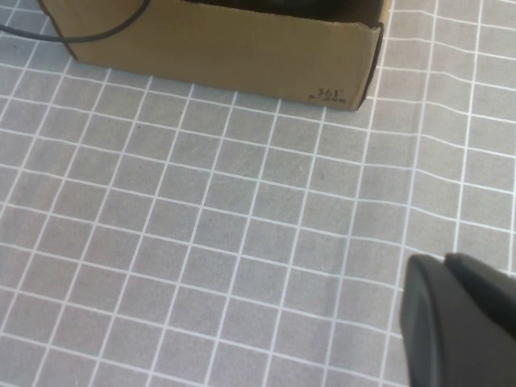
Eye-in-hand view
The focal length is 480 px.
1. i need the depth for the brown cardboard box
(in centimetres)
~42.7 centimeters.
